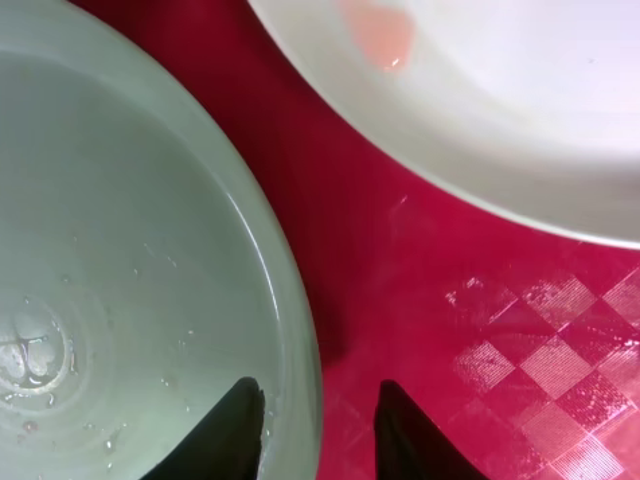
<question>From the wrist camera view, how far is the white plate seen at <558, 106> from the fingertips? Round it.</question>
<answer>0.08 meters</answer>
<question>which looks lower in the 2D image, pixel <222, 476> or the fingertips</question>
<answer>pixel <222, 476></answer>
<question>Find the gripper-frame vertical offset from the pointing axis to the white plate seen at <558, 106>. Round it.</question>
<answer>0.06 meters up</answer>
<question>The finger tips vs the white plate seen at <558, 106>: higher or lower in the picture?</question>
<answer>lower</answer>
